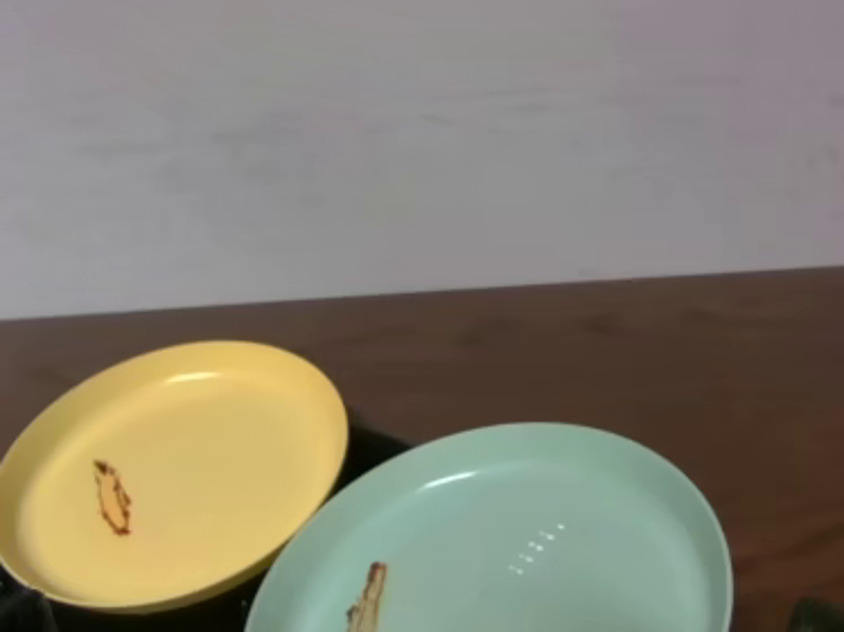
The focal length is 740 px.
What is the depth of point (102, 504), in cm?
37.6
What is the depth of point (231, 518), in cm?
36.1
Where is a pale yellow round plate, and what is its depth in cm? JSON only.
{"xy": [168, 475], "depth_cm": 39.1}
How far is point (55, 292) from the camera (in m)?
0.612
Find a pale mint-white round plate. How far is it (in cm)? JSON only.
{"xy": [488, 624], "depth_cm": 29.8}
